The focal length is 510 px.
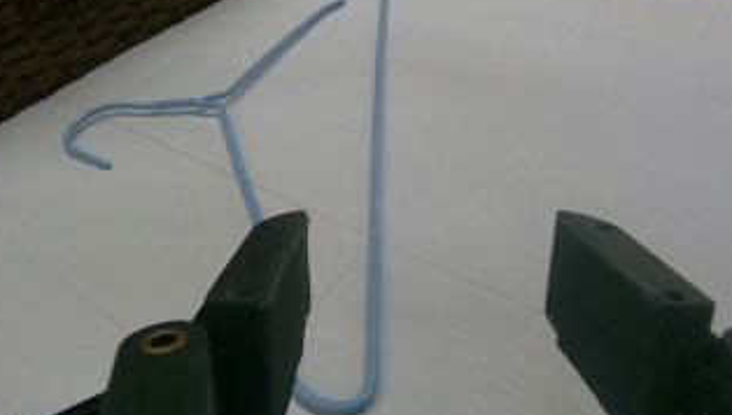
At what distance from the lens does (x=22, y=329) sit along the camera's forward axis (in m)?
0.218

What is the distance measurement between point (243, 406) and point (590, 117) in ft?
0.802

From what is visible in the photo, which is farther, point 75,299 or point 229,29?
point 229,29

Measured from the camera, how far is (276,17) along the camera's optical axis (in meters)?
0.408

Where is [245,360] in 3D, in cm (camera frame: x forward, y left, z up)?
(7.4, 1.7, -2.2)

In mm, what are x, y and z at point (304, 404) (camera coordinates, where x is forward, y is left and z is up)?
(173, 21, -68)

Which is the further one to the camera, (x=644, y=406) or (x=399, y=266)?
(x=399, y=266)

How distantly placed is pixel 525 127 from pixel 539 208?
0.061 m

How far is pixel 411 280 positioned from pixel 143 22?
0.323m

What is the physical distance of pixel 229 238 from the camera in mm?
239

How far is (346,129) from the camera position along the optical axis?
0.287 m

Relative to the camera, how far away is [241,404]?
0.075 meters

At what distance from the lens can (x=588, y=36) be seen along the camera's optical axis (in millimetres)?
323

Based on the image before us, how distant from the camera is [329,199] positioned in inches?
9.76

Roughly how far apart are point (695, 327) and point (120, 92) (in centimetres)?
37.1

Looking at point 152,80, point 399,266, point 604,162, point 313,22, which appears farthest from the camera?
point 313,22

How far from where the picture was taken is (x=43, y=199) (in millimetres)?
281
